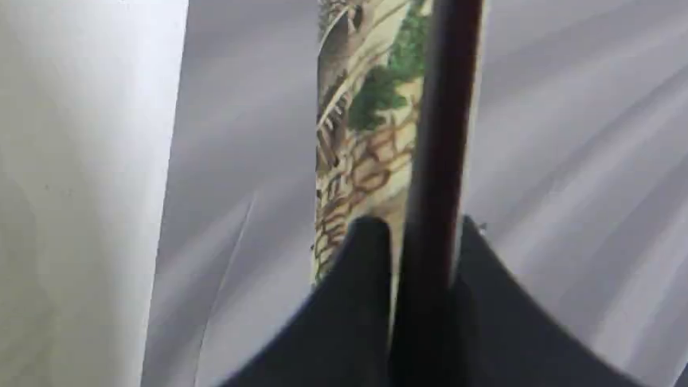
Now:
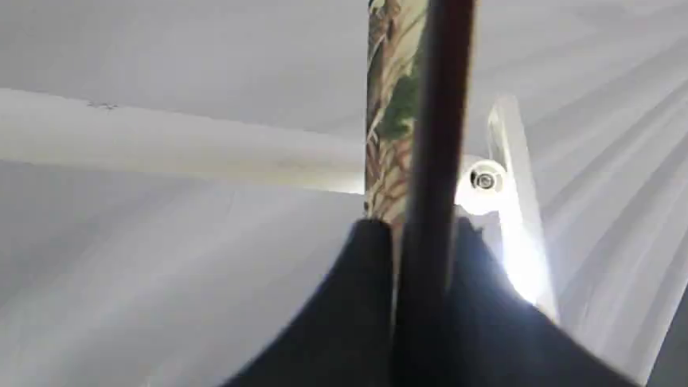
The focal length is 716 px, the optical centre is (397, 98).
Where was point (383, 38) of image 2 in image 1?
moved
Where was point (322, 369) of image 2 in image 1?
on the gripper
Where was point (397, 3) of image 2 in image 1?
moved
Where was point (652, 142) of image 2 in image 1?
out of view
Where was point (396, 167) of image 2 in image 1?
moved
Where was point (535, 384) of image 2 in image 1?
on the gripper
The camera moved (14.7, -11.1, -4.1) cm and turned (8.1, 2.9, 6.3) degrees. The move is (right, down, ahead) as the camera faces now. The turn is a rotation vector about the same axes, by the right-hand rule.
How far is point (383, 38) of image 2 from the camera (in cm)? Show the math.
In image 1: it moved, so can't triangulate
Depth by eye ≈ 15.6 cm
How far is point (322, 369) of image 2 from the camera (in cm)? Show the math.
In image 1: it moves with the camera, so can't triangulate
Depth by eye ≈ 7.3 cm
